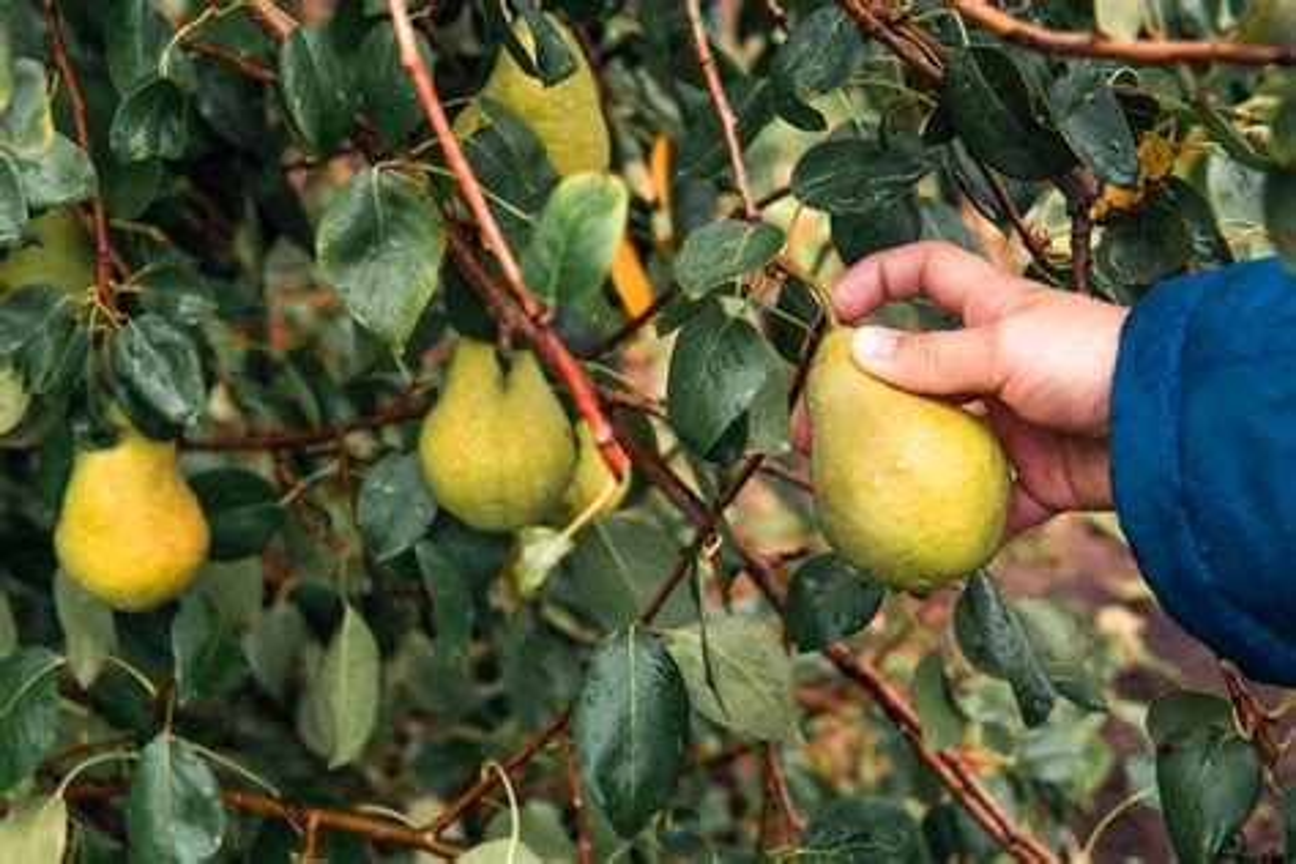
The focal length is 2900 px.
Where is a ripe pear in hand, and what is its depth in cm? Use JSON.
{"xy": [900, 477], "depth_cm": 101.4}
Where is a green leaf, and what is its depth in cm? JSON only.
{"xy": [632, 728], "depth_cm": 106.8}
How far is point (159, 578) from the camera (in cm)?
121.6
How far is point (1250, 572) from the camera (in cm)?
98.7
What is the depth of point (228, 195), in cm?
144.5
